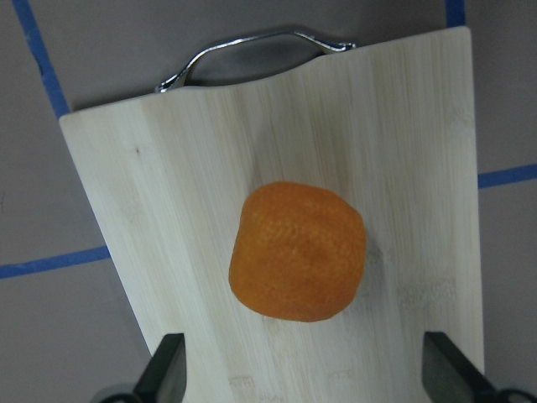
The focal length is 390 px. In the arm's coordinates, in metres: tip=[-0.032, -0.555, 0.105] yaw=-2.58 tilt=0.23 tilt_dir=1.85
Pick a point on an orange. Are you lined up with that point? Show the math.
Orange: at (299, 256)
Going straight down, the gripper lands at: (300, 303)
Error right in the image ≈ 0.000 m
Error up in the image ≈ 0.024 m
Image right, in the arm's axes = (cos(yaw), sin(yaw)) = (cos(-2.58), sin(-2.58)) = (-0.846, -0.533)
Image up, in the arm's axes = (-sin(yaw), cos(yaw)) = (0.533, -0.846)
Move = error right * image right + error up * image up = 0.000 * (-0.846, -0.533) + 0.024 * (0.533, -0.846) = (0.013, -0.020) m
Target = tip + move = (-0.032, -0.555) + (0.013, -0.020) = (-0.019, -0.575) m
Length of the move = sqrt(0.013^2 + (-0.020)^2) = 0.024 m
Lined up (within 0.02 m)? 0.024 >= 0.02, so no
